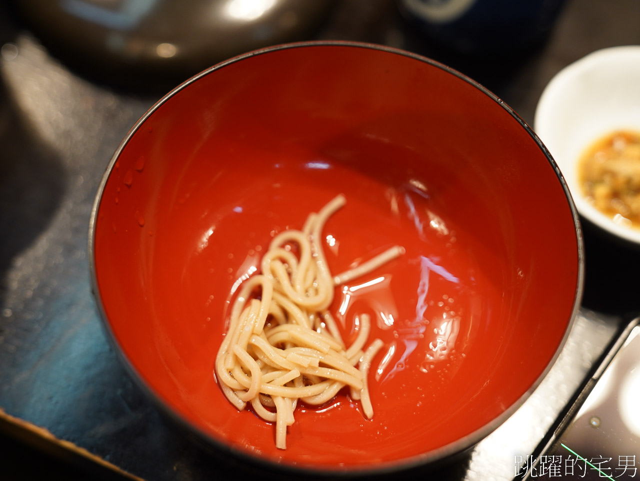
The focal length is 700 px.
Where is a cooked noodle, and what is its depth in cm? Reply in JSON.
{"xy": [296, 331], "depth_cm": 15.9}
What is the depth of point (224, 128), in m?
0.173
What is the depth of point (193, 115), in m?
0.164
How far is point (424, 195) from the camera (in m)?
0.181
